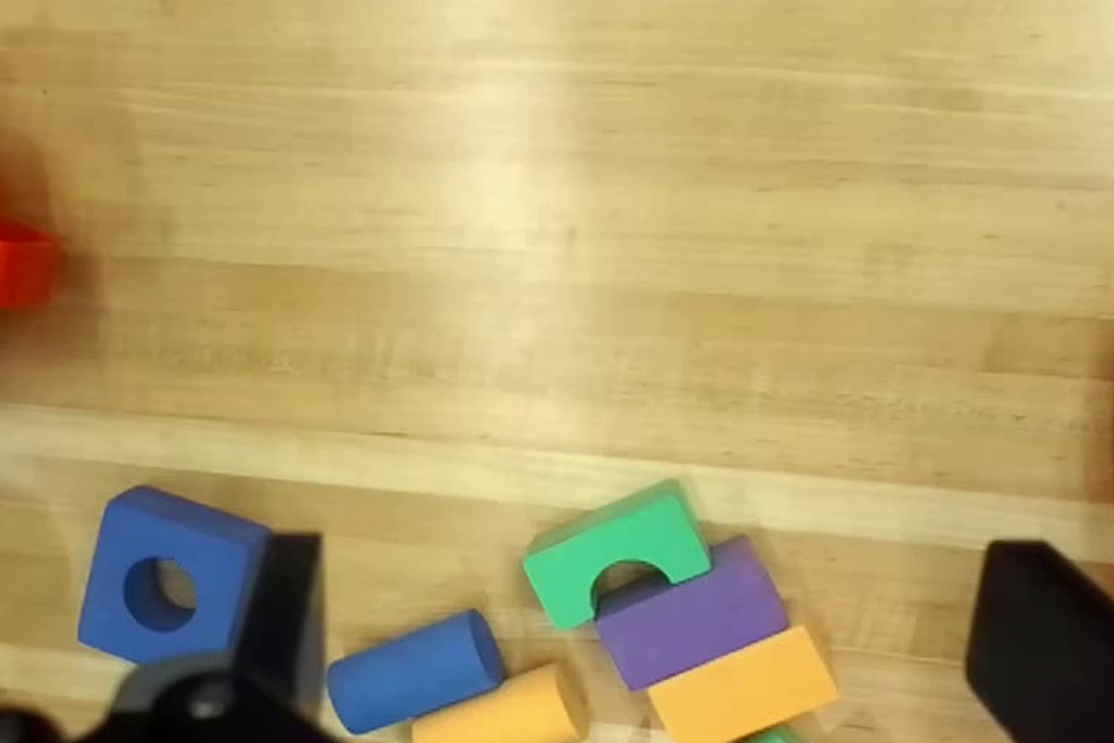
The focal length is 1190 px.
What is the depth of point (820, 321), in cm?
52.4
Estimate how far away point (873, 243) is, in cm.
51.3
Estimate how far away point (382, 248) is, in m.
0.557
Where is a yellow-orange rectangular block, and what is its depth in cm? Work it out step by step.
Location: (768, 682)
Opposite edges: (663, 726), (822, 660)
Apparent span = √((822 - 663)² + (726 - 660)²) = 172 px
True span ≈ 7.4 cm
Depth = focal length · true span / apparent span = 1190 · 7.4 / 172 = 51.2 cm
